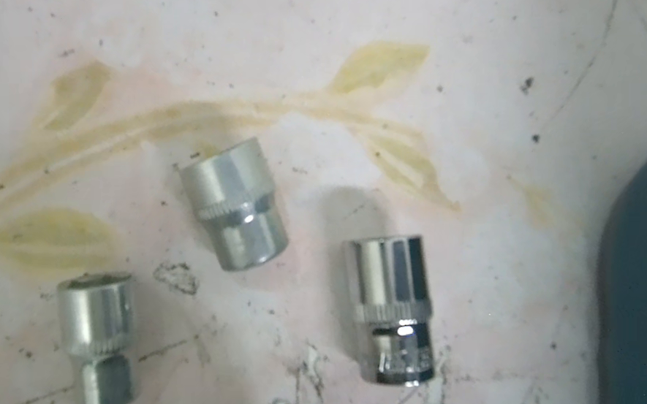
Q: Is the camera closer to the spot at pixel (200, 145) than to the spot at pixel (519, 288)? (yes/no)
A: yes
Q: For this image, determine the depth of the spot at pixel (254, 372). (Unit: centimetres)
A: 11 cm
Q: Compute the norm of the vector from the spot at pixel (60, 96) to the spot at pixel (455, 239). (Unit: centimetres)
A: 10 cm
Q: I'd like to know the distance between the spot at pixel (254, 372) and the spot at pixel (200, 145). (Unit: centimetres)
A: 5 cm
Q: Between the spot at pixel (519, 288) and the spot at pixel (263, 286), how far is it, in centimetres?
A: 7 cm
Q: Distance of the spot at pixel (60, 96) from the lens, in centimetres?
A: 10 cm
